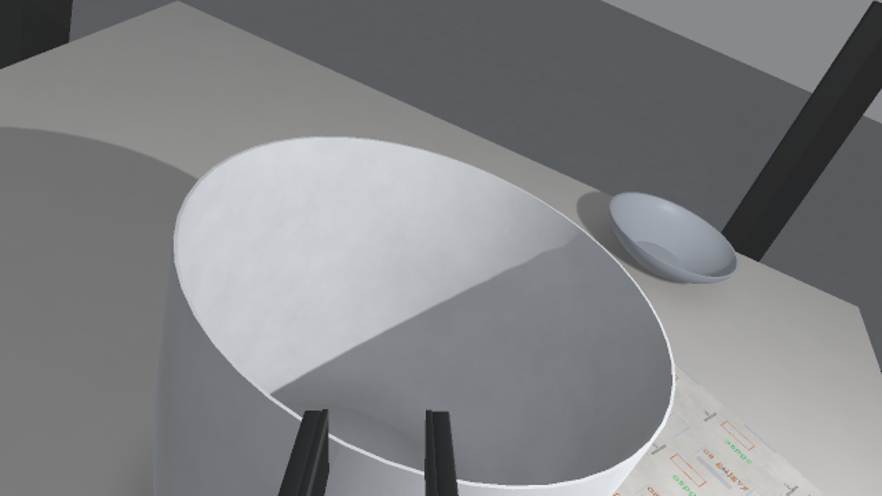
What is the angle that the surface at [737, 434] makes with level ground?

Approximately 0°.

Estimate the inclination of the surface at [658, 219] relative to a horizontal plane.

Approximately 40°.

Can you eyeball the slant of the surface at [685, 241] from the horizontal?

Approximately 35°.

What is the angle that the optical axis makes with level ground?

Approximately 32°.

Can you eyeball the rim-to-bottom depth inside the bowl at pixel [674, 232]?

Approximately 4cm.

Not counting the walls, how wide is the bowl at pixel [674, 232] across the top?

Approximately 16cm.

